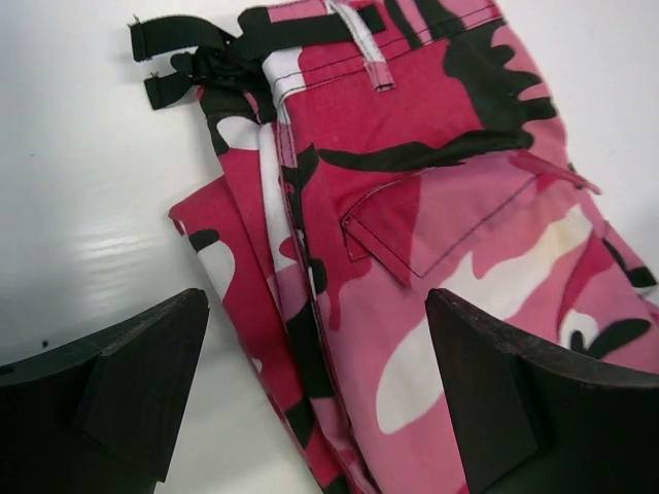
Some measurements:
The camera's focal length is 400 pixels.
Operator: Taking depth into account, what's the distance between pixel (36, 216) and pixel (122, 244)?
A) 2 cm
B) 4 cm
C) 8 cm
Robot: B
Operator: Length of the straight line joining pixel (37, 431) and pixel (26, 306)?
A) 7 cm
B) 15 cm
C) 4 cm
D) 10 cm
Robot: B
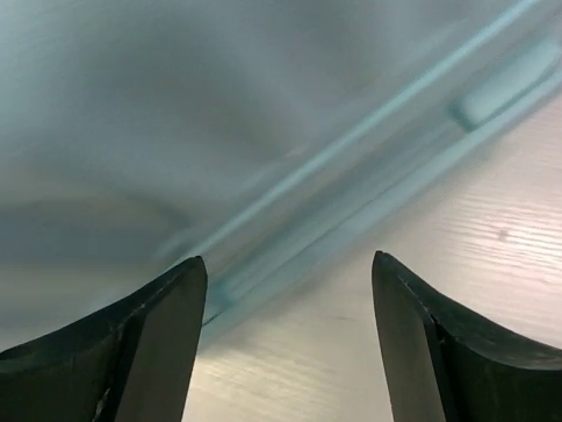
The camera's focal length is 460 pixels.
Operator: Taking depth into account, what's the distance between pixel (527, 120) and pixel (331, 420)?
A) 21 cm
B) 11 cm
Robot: A
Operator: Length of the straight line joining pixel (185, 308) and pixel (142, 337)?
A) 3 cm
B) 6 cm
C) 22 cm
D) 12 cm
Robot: A
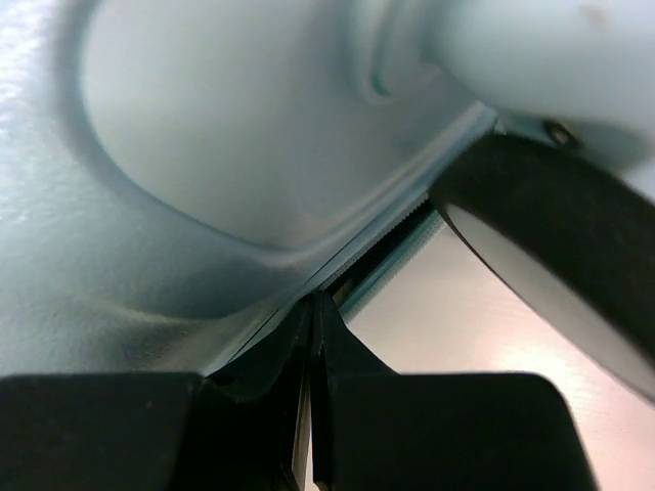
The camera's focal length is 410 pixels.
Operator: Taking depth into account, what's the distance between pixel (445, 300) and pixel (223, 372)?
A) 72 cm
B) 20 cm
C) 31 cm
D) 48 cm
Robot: B
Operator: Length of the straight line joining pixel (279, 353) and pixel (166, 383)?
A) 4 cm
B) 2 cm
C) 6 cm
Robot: C
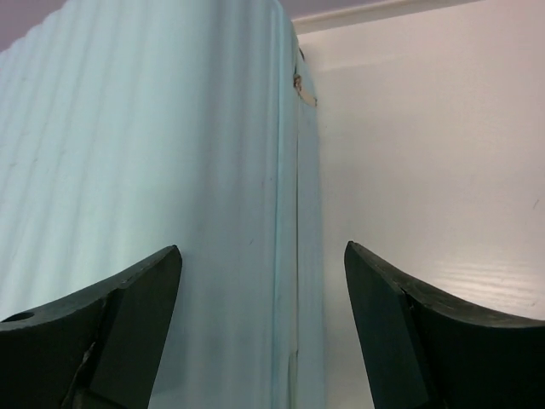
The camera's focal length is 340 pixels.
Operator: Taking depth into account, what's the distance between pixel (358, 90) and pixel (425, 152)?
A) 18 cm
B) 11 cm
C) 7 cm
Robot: B
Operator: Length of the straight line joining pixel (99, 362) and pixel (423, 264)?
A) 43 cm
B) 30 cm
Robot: B
